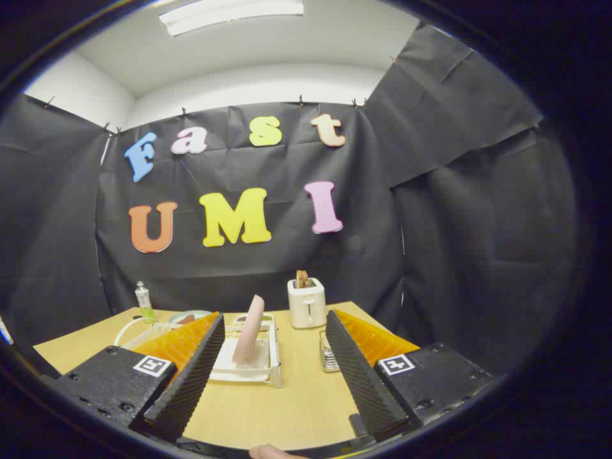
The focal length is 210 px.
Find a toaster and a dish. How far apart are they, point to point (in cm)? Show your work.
Toaster: pixel (306, 303), depth ≈ 64.5 cm
Dish: pixel (189, 316), depth ≈ 78.5 cm
Gap across the image ≈ 51.1 cm
Depth gap = 78.5 - 64.5 = 14.0 cm
Straight-line distance = sqrt(gap across the image^2 + depth gap^2) = sqrt(51.1^2 + 14.0^2) = 53.0 cm
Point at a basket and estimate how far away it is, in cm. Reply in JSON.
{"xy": [328, 357], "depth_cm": 35.6}
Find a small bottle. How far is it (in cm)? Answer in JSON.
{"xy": [144, 301], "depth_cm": 67.5}
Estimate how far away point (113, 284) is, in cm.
91.5
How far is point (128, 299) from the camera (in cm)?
93.0
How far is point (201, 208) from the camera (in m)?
1.038
